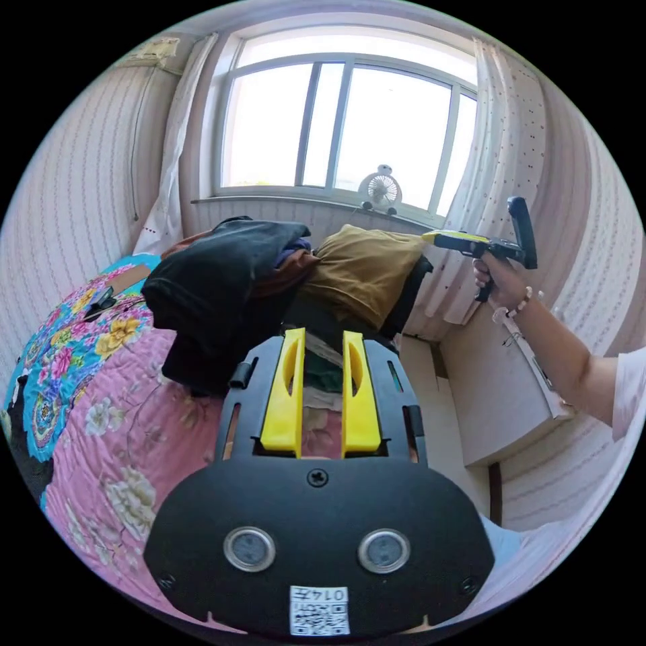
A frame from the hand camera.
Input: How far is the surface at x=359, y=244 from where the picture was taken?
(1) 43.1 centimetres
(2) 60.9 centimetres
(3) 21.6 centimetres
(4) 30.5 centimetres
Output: (1) 43.1 centimetres
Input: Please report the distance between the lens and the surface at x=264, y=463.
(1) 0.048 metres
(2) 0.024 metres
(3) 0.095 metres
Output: (1) 0.048 metres
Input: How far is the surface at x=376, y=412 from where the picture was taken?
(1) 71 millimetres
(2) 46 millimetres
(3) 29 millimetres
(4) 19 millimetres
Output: (1) 71 millimetres
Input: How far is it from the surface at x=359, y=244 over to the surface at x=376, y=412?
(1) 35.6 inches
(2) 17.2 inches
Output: (2) 17.2 inches
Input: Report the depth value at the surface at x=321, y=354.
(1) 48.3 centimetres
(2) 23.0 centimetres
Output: (1) 48.3 centimetres
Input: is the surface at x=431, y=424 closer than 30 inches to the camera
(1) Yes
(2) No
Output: (2) No
